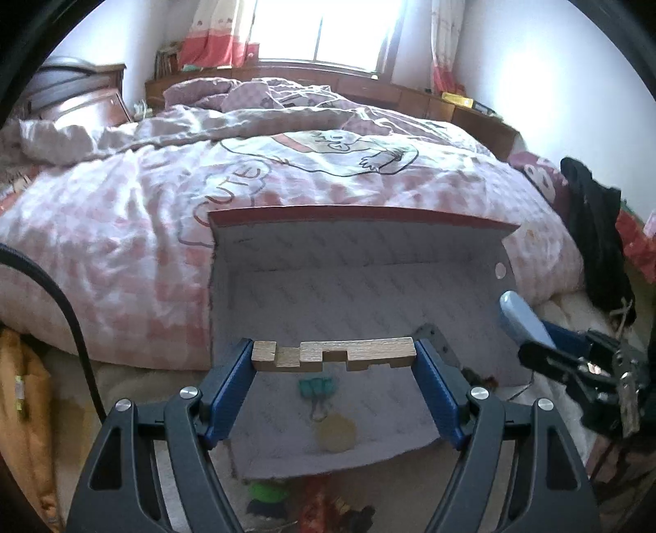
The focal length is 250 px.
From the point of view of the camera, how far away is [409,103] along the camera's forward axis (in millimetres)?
1896

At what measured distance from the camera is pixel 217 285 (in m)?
0.159

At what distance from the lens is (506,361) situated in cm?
22.2

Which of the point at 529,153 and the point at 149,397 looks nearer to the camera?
the point at 149,397

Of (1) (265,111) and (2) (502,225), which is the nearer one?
(2) (502,225)

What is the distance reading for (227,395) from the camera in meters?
0.078

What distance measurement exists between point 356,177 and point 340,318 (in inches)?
7.03

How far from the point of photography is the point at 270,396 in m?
0.176

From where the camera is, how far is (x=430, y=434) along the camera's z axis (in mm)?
168

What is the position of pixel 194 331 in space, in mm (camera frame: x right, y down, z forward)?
(-114, 46, 180)

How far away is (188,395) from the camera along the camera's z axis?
0.228ft

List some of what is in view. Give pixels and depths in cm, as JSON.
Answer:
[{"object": "notched wooden block", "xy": [333, 353], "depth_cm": 10.9}, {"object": "green binder clip", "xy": [317, 386], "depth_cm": 18.3}, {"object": "round yellowish disc", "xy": [336, 434], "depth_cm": 16.5}, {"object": "pink checked quilt", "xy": [122, 213], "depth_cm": 19.9}, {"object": "open cardboard box", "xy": [369, 287], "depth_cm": 23.3}]

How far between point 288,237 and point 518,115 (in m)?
2.418

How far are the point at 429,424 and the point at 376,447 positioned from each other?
0.184 ft

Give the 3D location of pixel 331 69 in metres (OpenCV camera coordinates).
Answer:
(-0.024, -1.972, 1.812)

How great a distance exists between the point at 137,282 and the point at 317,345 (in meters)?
0.177

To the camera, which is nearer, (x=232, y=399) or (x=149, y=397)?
(x=232, y=399)

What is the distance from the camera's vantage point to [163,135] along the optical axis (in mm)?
325
